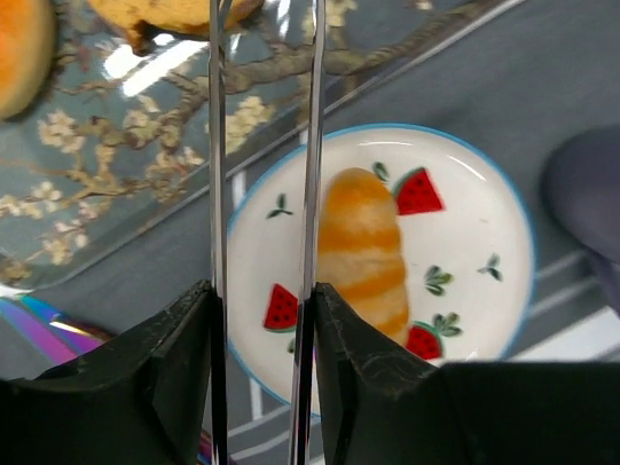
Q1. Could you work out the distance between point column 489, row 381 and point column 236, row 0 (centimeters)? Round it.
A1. 22

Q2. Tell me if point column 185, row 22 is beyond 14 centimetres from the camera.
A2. Yes

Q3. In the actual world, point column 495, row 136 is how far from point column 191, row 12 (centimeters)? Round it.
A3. 19

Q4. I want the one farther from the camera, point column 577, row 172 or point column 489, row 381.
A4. point column 577, row 172

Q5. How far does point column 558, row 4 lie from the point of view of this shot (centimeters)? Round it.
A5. 27

